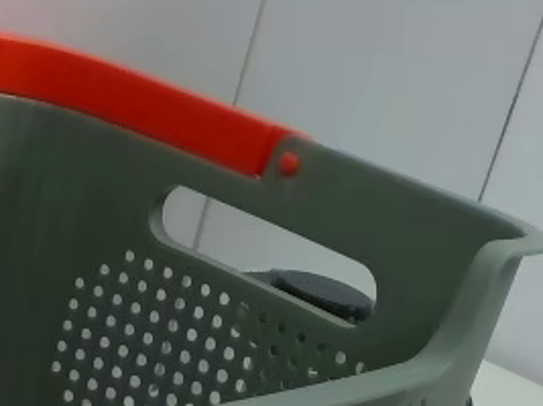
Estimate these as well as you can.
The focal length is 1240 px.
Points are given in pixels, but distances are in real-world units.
From point (153, 134) to point (417, 378) it is 22 cm.
Point (127, 61) appears at a camera distance of 61 cm.
Seen from the camera, point (55, 41) lies at a depth of 57 cm.
The camera's distance to point (446, 331) comes out to 36 cm.
How much farther point (480, 120) is than point (417, 378) from the camera: 62 cm.
